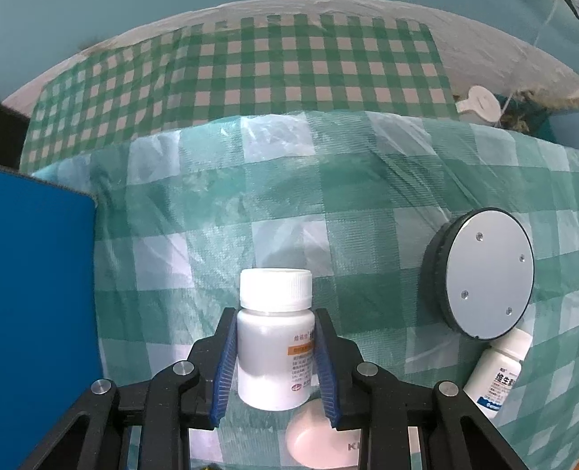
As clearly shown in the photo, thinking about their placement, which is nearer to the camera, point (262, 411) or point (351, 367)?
point (351, 367)

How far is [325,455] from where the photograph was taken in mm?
96

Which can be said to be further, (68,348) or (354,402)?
(68,348)

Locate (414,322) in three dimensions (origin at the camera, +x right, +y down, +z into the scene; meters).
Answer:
(0.064, 0.043, 0.124)

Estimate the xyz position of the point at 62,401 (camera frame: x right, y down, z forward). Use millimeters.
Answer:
(-115, 84, 86)

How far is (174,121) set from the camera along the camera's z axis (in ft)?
1.57

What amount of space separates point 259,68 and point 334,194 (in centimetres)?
50.0

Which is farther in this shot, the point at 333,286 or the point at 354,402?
the point at 333,286

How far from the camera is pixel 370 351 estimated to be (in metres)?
0.12

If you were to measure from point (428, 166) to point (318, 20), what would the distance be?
1.897ft

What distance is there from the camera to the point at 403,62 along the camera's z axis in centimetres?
48.0

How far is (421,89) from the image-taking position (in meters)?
0.47

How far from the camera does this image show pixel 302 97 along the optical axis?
495 millimetres

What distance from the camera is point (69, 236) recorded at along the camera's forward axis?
4.51 inches

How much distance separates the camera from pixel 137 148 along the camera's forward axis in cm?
13.7

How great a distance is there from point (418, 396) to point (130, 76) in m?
0.77

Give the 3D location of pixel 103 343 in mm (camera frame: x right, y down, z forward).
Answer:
(-112, 65, 130)

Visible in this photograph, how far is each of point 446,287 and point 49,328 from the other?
183 millimetres

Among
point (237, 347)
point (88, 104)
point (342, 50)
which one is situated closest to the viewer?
point (237, 347)

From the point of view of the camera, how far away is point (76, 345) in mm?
109

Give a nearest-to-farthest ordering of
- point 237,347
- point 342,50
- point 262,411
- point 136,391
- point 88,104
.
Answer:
point 136,391 → point 237,347 → point 262,411 → point 342,50 → point 88,104

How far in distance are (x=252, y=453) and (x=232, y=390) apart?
45mm

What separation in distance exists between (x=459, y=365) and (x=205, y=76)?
24.06 inches
